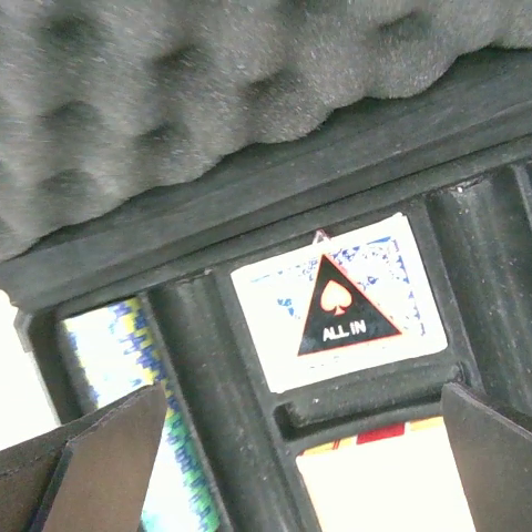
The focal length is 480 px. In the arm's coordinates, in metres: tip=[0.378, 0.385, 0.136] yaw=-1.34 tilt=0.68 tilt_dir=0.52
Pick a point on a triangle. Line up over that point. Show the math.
Triangle: at (346, 321)
Spot straight below the gripper: (344, 330)
Gap right in the picture ~ 0.001 m
Gap up in the picture ~ 0.004 m
Picture right, in the arm's axes = (cos(yaw), sin(yaw)) = (cos(-1.34), sin(-1.34)) = (0.229, -0.973)
Picture up, in the arm's axes = (-sin(yaw), cos(yaw)) = (0.973, 0.229)
Move = gap right * picture right + gap up * picture up = 0.001 * (0.229, -0.973) + 0.004 * (0.973, 0.229) = (0.004, 0.000) m
Goal = tip + move = (0.378, 0.385) + (0.004, 0.000) = (0.382, 0.385) m
Length of the move = sqrt(0.004**2 + 0.000**2) = 0.004 m
Already lined up (within 0.02 m)? 0.004 < 0.02, so yes
